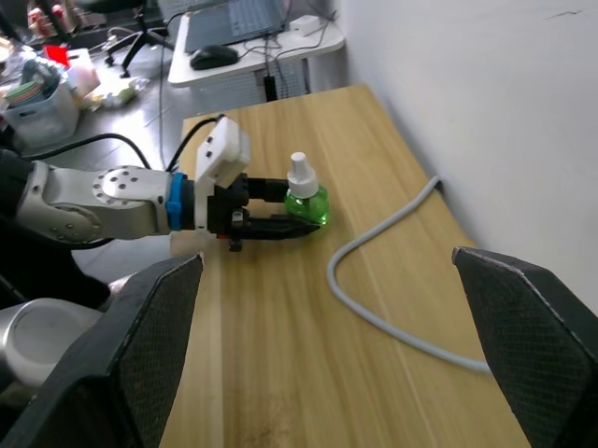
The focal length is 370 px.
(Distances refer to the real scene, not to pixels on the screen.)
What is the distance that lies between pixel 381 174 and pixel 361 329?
0.186 metres

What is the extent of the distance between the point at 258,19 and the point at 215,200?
2.203 ft

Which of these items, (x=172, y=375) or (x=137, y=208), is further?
(x=137, y=208)

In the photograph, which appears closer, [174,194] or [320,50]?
[174,194]

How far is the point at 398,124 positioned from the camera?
1.605 ft

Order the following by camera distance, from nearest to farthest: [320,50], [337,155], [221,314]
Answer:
[221,314]
[337,155]
[320,50]

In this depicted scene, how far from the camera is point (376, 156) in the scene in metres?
0.426

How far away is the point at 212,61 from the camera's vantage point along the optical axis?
756 mm

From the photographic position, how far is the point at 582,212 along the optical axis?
21.5cm

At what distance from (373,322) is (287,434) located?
3.99 inches

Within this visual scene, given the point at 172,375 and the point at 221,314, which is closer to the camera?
the point at 172,375

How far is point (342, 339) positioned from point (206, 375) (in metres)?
0.108

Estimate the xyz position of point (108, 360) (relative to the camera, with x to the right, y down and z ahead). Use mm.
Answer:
(-31, 22, 59)

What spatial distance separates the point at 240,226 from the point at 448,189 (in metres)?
0.220

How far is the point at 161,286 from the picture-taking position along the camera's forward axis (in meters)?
0.076

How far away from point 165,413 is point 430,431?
22.0 centimetres

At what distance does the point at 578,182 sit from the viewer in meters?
0.213

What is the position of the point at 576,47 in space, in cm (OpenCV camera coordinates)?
(15.1, -9.6, 19.5)

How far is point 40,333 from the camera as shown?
0.987 ft

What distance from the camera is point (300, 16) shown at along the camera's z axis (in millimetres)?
838

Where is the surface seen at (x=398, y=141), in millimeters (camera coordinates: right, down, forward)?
(121, -100, 441)

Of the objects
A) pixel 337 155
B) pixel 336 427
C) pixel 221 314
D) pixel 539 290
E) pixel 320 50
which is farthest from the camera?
pixel 320 50

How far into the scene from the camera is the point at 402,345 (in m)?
0.275
